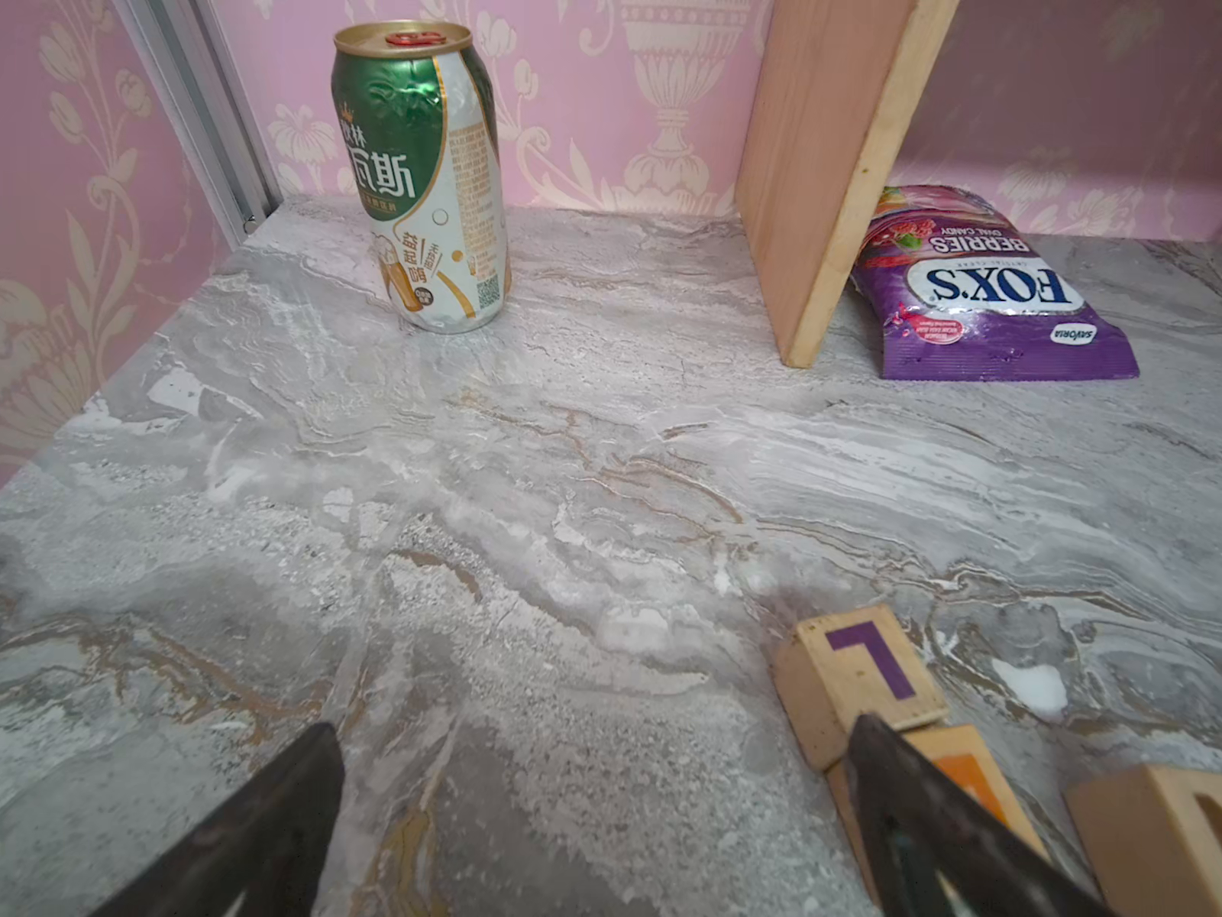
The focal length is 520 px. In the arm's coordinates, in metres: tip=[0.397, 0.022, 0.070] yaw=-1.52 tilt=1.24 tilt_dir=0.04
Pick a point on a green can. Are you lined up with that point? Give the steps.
Green can: at (412, 84)
Going straight down, the gripper lands at: (586, 819)
Gap right in the picture ≈ -0.073 m
Gap up in the picture ≈ 0.199 m
Picture right, in the arm's axes = (cos(yaw), sin(yaw)) = (cos(-1.52), sin(-1.52)) = (0.051, -0.999)
Picture up, in the arm's axes = (-sin(yaw), cos(yaw)) = (0.999, 0.051)
Move = gap right × picture right + gap up × picture up = -0.073 × (0.051, -0.999) + 0.199 × (0.999, 0.051) = (0.195, 0.083) m
New position = tip + move = (0.397, 0.022) + (0.195, 0.083) = (0.592, 0.105) m
Distance to move = √(0.195² + 0.083²) = 0.212 m
Lined up (within 0.02 m)? 0.212 ≥ 0.02, so no
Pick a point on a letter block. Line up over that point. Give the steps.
Letter block: at (844, 670)
Going straight down, the gripper lands at: (586, 819)
Gap right in the picture ≈ 0.067 m
Gap up in the picture ≈ 0.027 m
Picture right, in the arm's axes = (cos(yaw), sin(yaw)) = (cos(-1.52), sin(-1.52)) = (0.051, -0.999)
Picture up, in the arm's axes = (-sin(yaw), cos(yaw)) = (0.999, 0.051)
Move = gap right × picture right + gap up × picture up = 0.067 × (0.051, -0.999) + 0.027 × (0.999, 0.051) = (0.030, -0.066) m
New position = tip + move = (0.397, 0.022) + (0.030, -0.066) = (0.427, -0.044) m
Distance to move = √(0.030² + (-0.066)²) = 0.072 m
Lined up before moving (within 0.02 m)? 0.072 ≥ 0.02, so no
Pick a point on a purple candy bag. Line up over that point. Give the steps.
Purple candy bag: at (981, 313)
Going straight down, the gripper lands at: (586, 819)
Gap right in the picture ≈ 0.197 m
Gap up in the picture ≈ 0.200 m
Picture right, in the arm's axes = (cos(yaw), sin(yaw)) = (cos(-1.52), sin(-1.52)) = (0.051, -0.999)
Picture up, in the arm's axes = (-sin(yaw), cos(yaw)) = (0.999, 0.051)
Move = gap right × picture right + gap up × picture up = 0.197 × (0.051, -0.999) + 0.200 × (0.999, 0.051) = (0.210, -0.187) m
New position = tip + move = (0.397, 0.022) + (0.210, -0.187) = (0.607, -0.165) m
Distance to move = √(0.210² + (-0.187)²) = 0.281 m
Lined up before moving (within 0.02 m)? 0.281 ≥ 0.02, so no
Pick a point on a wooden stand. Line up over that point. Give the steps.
Wooden stand: at (849, 52)
Going straight down, the gripper lands at: (586, 819)
Gap right in the picture ≈ 0.101 m
Gap up in the picture ≈ 0.227 m
Picture right, in the arm's axes = (cos(yaw), sin(yaw)) = (cos(-1.52), sin(-1.52)) = (0.051, -0.999)
Picture up, in the arm's axes = (-sin(yaw), cos(yaw)) = (0.999, 0.051)
Move = gap right × picture right + gap up × picture up = 0.101 × (0.051, -0.999) + 0.227 × (0.999, 0.051) = (0.232, -0.089) m
New position = tip + move = (0.397, 0.022) + (0.232, -0.089) = (0.629, -0.067) m
Distance to move = √(0.232² + (-0.089)²) = 0.248 m
Lined up before moving (within 0.02 m)? 0.248 ≥ 0.02, so no
